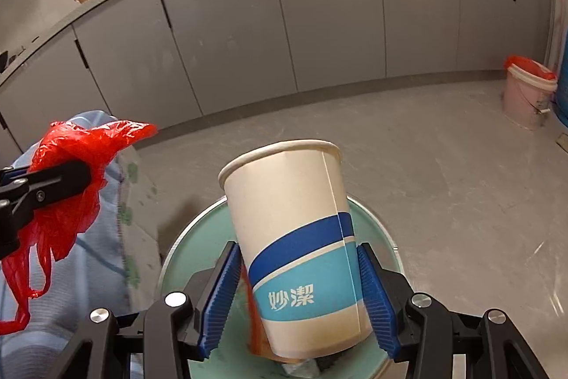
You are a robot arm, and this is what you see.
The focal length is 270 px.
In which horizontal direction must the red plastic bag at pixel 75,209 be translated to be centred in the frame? right
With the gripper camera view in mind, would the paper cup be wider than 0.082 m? no
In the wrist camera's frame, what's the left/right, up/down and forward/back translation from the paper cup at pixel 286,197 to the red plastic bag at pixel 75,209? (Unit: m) left: 0.111 m / down: 0.008 m / forward: 0.005 m
